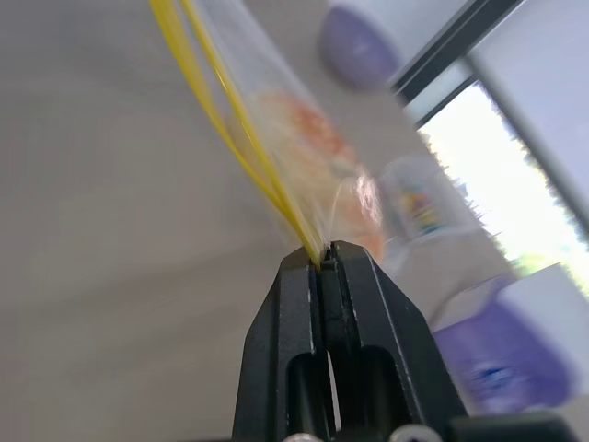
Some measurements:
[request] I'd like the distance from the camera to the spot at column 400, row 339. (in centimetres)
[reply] 6.3 centimetres
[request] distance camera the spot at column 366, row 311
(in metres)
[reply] 0.067 metres
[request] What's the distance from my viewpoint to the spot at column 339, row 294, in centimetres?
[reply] 7.5 centimetres
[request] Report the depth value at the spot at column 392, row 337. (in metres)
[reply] 0.063 metres
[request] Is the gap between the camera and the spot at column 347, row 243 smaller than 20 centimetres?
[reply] yep
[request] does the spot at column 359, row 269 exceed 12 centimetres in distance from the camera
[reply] nope
